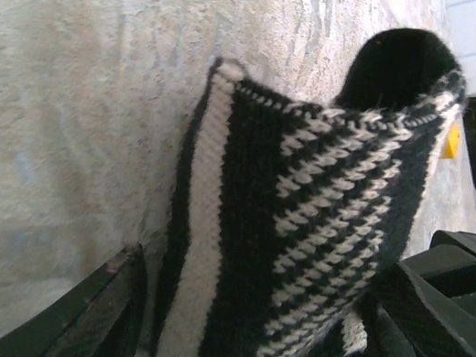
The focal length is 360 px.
**Question:** If this picture were rotated 180 degrees, would the sock at pixel (297, 197) end up to the right or left of the yellow block at pixel (450, 151)?
**Answer:** right

**Question:** To slide the yellow block at pixel (450, 151) toward the sock at pixel (297, 197), which way do I push it, right or left, from the camera's view?
**Answer:** left

**Question:** If the gripper traveled in a straight line from the camera to each object, which trip would be longer, the yellow block at pixel (450, 151) or the sock at pixel (297, 197)?
**Answer:** the yellow block

